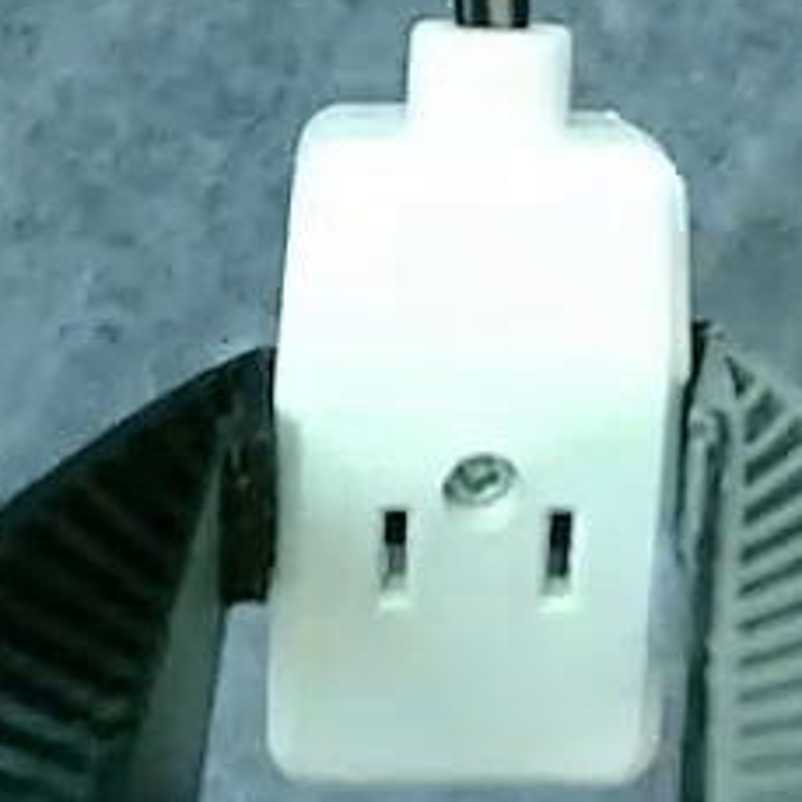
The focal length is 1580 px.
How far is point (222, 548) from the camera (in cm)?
11.3
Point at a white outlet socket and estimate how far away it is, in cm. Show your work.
Location: (485, 229)
Opposite edges: (277, 399), (673, 411)
Apparent span = sqrt((673 - 277)**2 + (411 - 399)**2) = 396 px
Physical span ~ 3.0 cm
Depth = focal length * physical span / apparent span = 1580 * 3.0 / 396 = 12.0 cm
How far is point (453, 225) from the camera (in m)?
0.12
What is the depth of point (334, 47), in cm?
15.6
